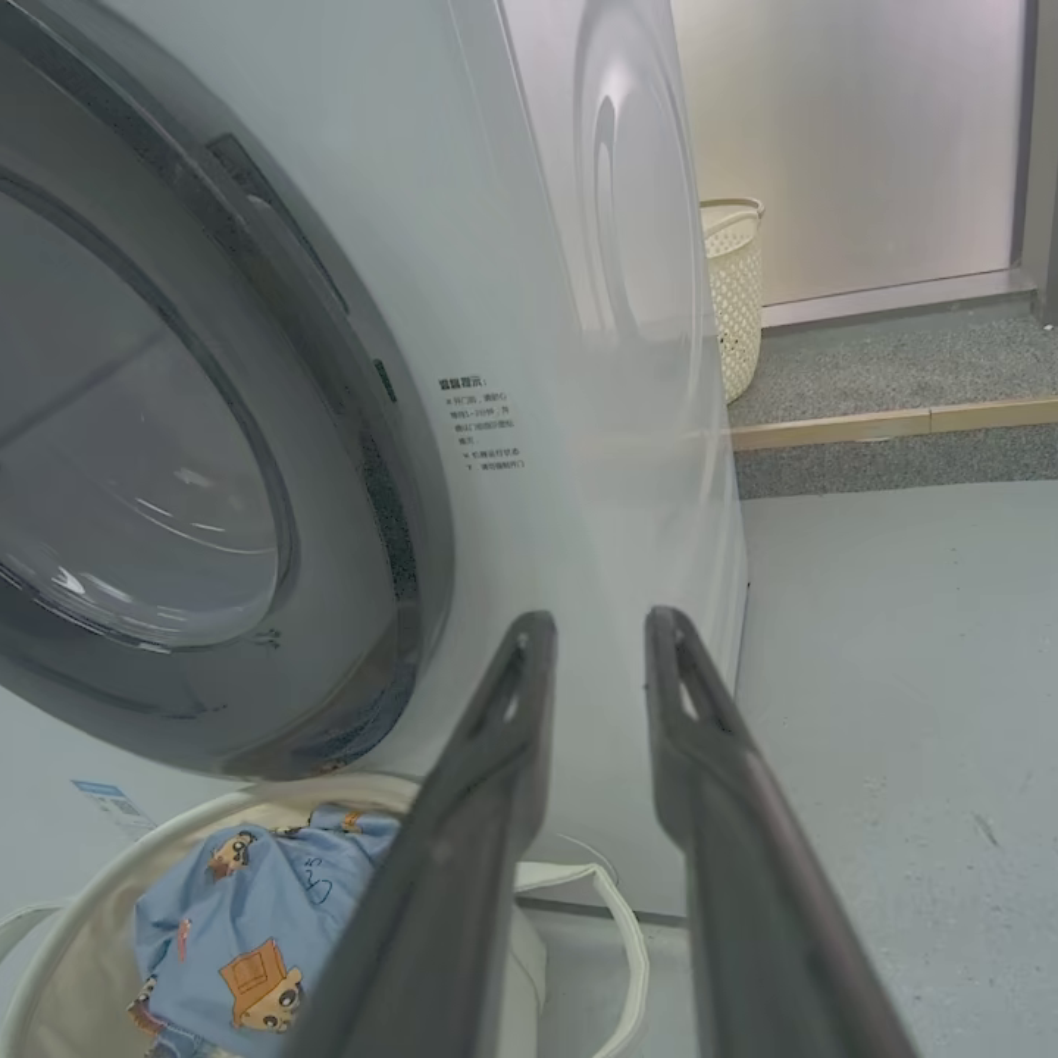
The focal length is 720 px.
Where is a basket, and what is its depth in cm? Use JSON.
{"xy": [731, 215], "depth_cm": 98.5}
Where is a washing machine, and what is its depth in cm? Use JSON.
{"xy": [188, 306], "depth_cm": 30.6}
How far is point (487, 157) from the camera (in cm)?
27.5
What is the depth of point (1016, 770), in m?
0.646
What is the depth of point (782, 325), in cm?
120.7
